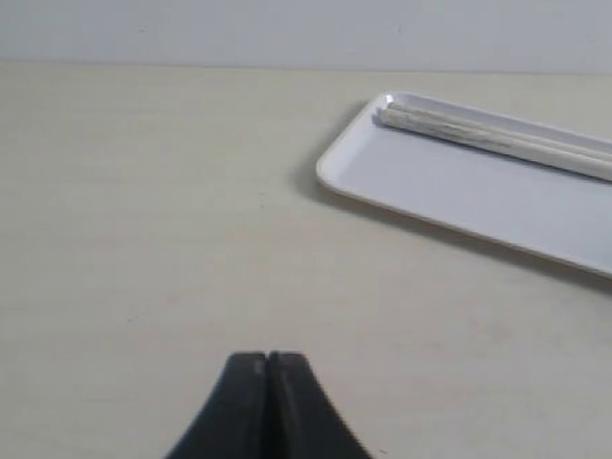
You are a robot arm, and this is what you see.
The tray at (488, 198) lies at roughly 507 millimeters from the camera.
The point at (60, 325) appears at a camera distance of 358 millimeters.
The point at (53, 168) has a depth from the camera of 481 millimeters.
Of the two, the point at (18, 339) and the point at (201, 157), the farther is the point at (201, 157).
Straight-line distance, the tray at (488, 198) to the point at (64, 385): 326 millimeters.
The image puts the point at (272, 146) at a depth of 538 millimeters.
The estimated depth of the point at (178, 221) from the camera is 444 millimeters.
